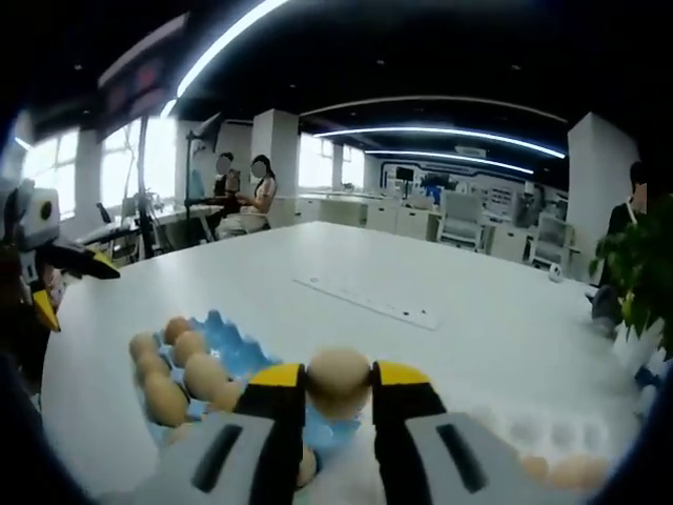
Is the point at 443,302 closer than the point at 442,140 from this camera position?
Yes

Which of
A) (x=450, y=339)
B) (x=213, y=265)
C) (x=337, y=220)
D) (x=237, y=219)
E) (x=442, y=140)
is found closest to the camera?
(x=450, y=339)

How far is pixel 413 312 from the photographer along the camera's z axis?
346 mm

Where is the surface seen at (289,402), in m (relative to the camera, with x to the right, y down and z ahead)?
(-0.018, 0.051, 0.066)

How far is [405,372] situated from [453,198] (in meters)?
2.354

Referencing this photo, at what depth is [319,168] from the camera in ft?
18.038

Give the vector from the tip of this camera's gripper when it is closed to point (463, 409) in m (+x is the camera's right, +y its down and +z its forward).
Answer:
(0.113, 0.096, 0.031)

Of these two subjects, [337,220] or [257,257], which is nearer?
[257,257]

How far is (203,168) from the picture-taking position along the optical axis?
1.441m

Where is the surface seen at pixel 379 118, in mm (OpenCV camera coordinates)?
(866, -3114, 4073)

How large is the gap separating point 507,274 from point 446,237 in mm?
1780

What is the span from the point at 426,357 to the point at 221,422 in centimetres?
25.5

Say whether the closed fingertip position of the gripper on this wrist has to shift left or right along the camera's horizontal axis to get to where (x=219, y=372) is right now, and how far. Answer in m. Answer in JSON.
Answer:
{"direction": "left", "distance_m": 0.110}

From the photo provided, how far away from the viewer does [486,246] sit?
6.765ft

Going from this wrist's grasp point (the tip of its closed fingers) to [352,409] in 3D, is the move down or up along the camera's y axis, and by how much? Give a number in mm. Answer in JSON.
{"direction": "down", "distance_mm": 24}

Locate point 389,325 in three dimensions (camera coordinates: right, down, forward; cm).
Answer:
(7.4, 9.7, 31.3)

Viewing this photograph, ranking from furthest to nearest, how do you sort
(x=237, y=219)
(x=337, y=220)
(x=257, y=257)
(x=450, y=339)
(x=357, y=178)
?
(x=357, y=178), (x=337, y=220), (x=237, y=219), (x=257, y=257), (x=450, y=339)

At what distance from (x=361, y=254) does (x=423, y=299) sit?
0.932 ft

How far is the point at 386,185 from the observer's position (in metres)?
6.188

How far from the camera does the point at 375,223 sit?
2.656 metres

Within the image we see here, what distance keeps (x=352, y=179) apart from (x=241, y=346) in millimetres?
6433

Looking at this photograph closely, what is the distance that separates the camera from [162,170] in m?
2.935

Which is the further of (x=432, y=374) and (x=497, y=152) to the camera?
(x=497, y=152)

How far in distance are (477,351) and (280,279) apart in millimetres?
387

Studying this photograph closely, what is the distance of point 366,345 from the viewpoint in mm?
268

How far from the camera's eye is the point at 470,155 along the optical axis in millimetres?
4765

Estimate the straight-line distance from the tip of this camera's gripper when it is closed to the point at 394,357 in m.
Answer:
0.146
